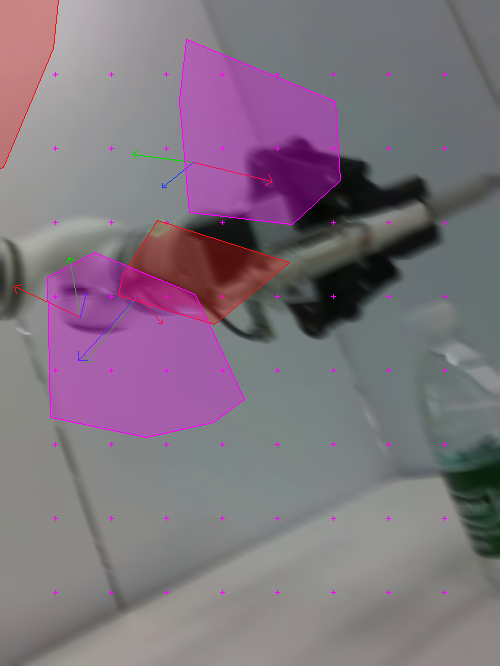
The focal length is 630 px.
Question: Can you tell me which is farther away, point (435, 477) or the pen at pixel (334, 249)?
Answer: point (435, 477)

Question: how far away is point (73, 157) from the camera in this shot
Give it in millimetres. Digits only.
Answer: 826

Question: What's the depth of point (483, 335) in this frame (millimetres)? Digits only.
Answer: 680

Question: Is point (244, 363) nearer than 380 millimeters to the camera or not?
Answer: no

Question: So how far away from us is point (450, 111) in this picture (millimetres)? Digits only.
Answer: 637

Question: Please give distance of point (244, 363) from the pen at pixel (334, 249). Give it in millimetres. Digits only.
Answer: 594

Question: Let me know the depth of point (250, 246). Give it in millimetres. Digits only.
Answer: 337

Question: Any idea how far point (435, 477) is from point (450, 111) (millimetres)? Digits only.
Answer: 429

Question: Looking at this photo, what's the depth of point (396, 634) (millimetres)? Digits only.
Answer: 386

